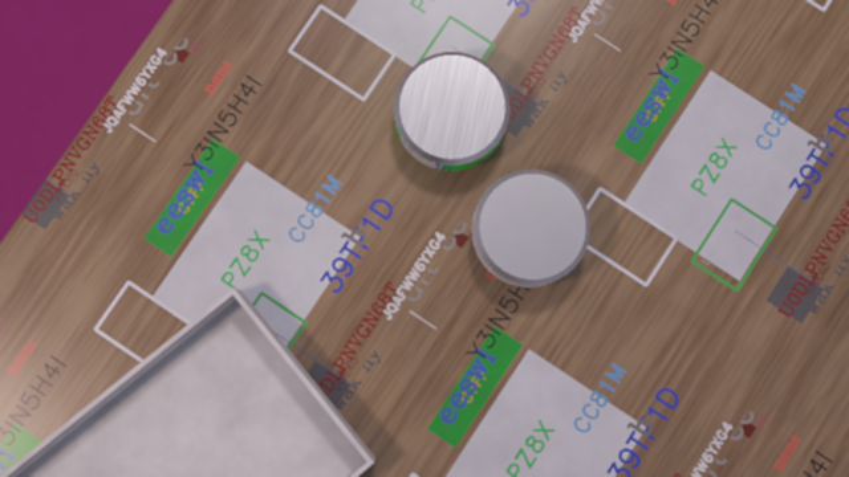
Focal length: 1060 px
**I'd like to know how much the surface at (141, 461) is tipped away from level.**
About 0°

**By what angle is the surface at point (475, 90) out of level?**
About 0°

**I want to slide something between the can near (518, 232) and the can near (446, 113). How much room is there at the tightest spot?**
About 0.02 meters

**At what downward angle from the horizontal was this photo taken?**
About 84°

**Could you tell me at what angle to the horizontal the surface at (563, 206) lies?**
About 0°

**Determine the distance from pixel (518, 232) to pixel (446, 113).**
About 0.10 meters

